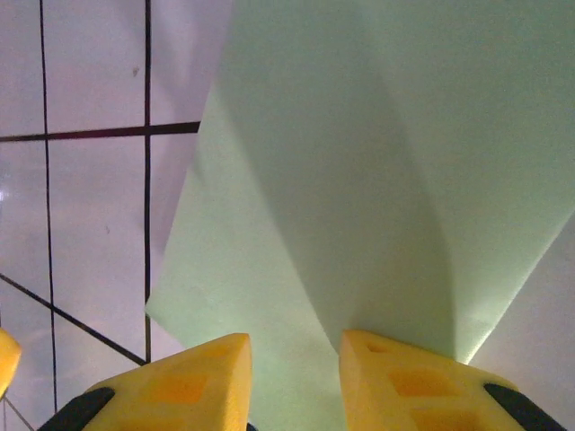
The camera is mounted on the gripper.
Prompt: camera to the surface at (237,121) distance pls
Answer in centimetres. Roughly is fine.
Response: around 11 cm

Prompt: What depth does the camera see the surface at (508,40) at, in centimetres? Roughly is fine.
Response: around 7 cm

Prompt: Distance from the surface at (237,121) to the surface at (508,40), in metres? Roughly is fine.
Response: around 0.07 m

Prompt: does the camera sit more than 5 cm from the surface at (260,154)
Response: yes

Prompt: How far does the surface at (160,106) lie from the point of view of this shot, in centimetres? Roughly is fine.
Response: around 13 cm

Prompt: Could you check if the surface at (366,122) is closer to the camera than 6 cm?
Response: no

